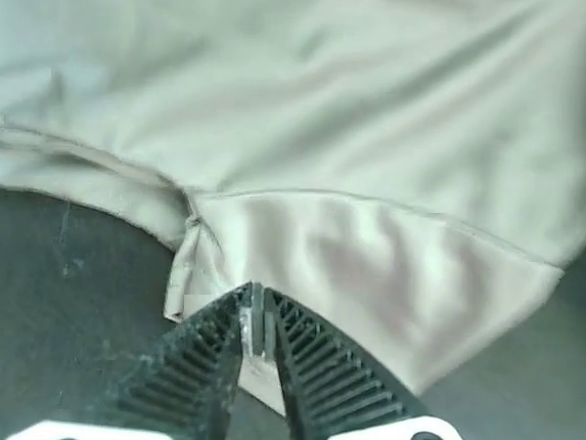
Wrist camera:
Is the spot at pixel x=466, y=406 less than 0.1 m out from the lens? (yes/no) Answer: no
For the spot at pixel x=162, y=272 and the spot at pixel x=200, y=425, whose distance to the camera is larger? Answer: spot at pixel x=162, y=272
How far off is the spot at pixel x=476, y=399 from whoever took this picture, in metres? Answer: 0.215
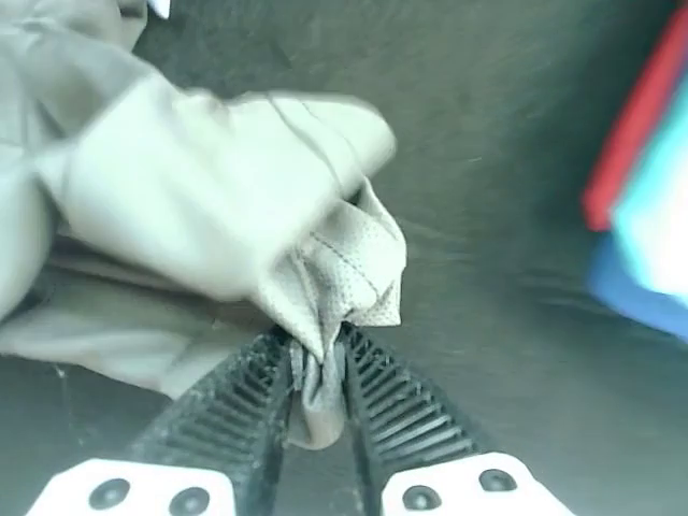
Is the spot at pixel x=656, y=352 less than 0.33 m out from the lens? (yes/no) Answer: yes
For the spot at pixel x=588, y=406 and the spot at pixel x=461, y=18, whose distance to the camera is larger? Answer: spot at pixel x=588, y=406
How far off is the spot at pixel x=368, y=413 from whoever took this picture, in metres? Answer: 0.093
